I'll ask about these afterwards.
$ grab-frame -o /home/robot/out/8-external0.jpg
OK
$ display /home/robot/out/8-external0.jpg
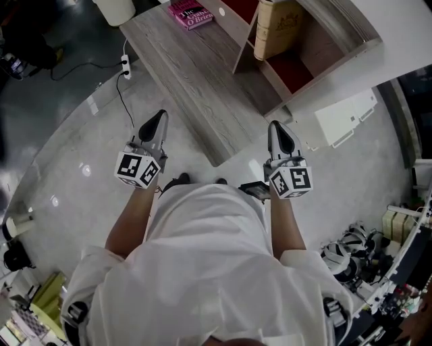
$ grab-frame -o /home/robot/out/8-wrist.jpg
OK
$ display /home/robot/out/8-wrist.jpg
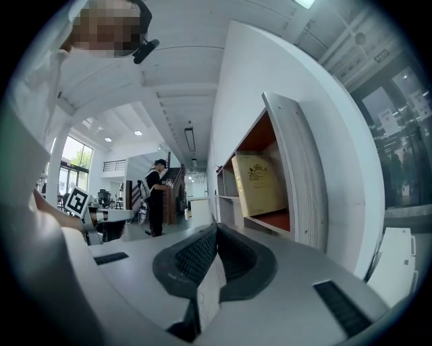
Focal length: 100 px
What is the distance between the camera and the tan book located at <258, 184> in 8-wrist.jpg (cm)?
34.5 centimetres.
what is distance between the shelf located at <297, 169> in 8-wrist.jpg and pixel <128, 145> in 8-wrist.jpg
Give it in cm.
849.0 centimetres.
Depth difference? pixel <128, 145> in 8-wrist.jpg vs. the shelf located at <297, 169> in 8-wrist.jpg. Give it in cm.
540.2 centimetres.
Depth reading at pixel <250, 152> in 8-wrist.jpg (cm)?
43.5 centimetres.
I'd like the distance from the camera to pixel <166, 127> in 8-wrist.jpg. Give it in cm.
233.6 centimetres.
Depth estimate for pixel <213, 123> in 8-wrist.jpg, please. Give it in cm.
213.7 centimetres.
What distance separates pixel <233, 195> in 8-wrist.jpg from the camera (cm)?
69.4 centimetres.
